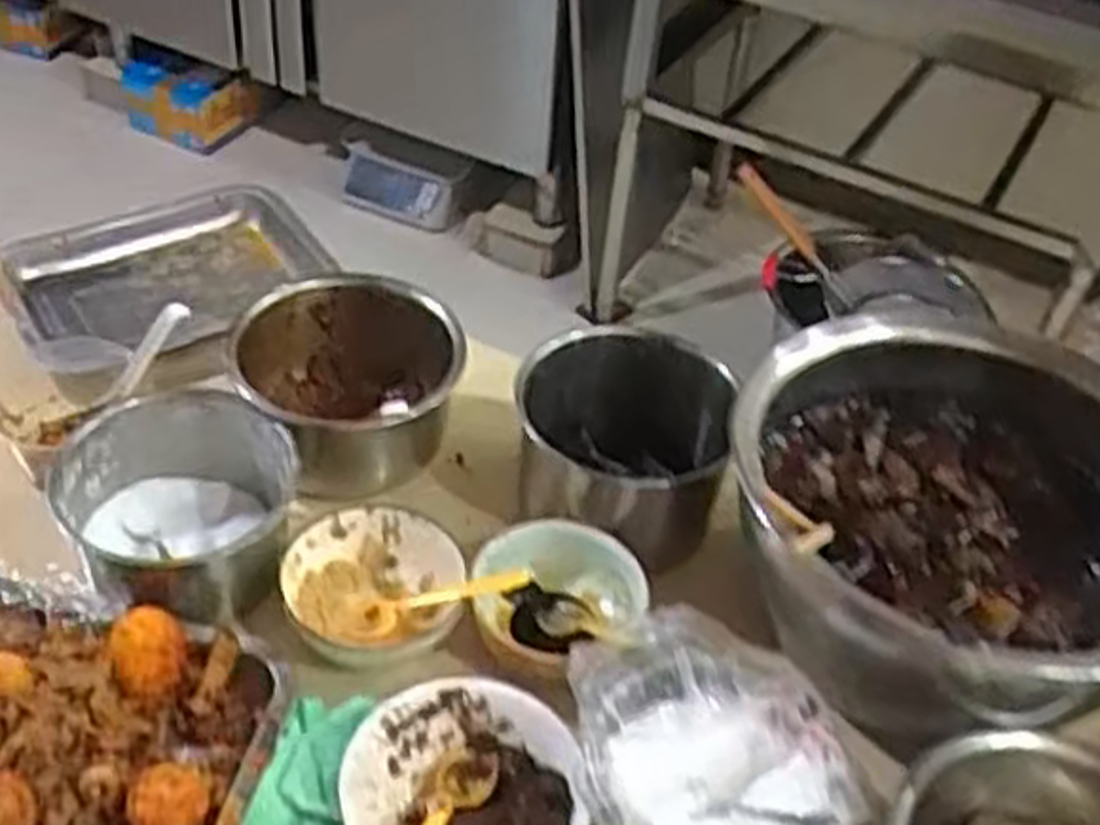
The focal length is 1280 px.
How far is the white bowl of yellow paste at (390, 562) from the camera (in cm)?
82.0
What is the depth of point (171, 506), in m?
0.817
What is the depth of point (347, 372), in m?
0.876
